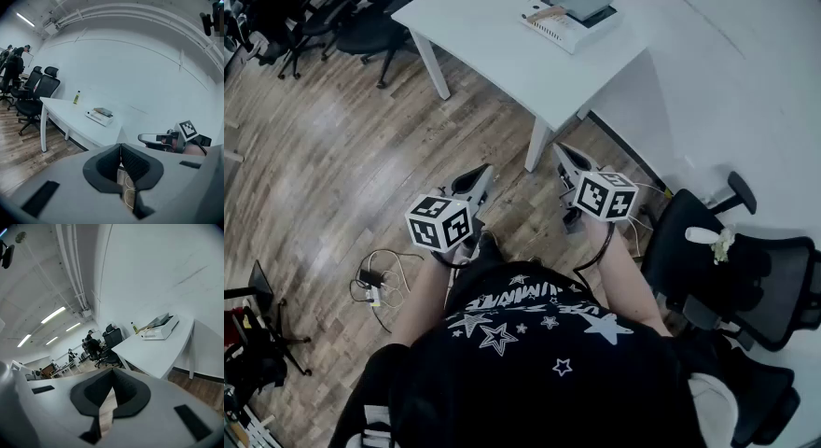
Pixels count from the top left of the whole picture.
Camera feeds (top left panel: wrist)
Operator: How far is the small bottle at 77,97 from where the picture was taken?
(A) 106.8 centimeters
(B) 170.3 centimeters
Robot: A
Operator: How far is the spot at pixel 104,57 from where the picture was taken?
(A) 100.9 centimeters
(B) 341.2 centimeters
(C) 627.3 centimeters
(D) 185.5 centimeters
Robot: A
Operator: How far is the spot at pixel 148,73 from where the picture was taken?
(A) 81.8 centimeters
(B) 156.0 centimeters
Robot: A
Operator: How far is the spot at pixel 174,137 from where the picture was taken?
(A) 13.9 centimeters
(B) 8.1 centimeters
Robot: A
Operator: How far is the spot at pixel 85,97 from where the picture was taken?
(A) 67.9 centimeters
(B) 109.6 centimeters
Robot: B
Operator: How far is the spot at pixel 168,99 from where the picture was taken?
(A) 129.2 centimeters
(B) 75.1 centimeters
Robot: B
